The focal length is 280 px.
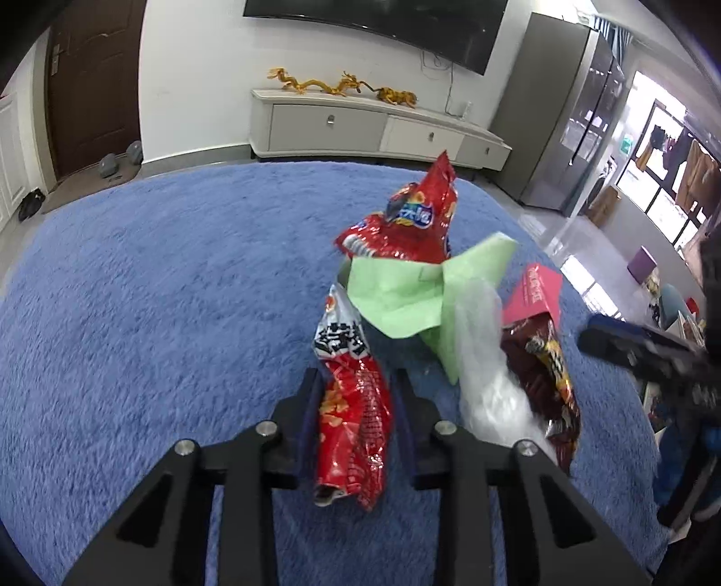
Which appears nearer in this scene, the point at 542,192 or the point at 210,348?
the point at 210,348

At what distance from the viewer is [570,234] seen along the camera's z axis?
1.838 metres

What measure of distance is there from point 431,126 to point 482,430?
1633 millimetres

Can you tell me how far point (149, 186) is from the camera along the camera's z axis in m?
0.206

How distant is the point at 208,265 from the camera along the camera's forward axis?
0.161m

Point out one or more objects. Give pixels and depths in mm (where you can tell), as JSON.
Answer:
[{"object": "blue rug", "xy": [136, 316], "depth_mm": 125}, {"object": "red wrapper", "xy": [350, 418], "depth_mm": 98}, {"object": "clear plastic bag", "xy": [485, 384]}]

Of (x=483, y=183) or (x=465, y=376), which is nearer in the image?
(x=465, y=376)

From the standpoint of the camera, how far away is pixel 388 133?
1248 millimetres

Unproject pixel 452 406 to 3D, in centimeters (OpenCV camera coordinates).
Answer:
(5.1, 5.5, 13.6)

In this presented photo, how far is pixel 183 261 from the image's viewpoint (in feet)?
0.519

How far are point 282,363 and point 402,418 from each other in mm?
69

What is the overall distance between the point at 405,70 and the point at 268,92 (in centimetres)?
85.5

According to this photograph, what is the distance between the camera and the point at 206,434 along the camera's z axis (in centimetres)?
10.0

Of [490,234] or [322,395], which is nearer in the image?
[322,395]

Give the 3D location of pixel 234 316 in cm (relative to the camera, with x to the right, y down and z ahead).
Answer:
(-6.8, 0.7, 14.2)

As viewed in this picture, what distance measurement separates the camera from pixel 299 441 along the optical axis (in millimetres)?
75

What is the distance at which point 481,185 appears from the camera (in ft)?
5.917

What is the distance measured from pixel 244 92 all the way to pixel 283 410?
150.2cm
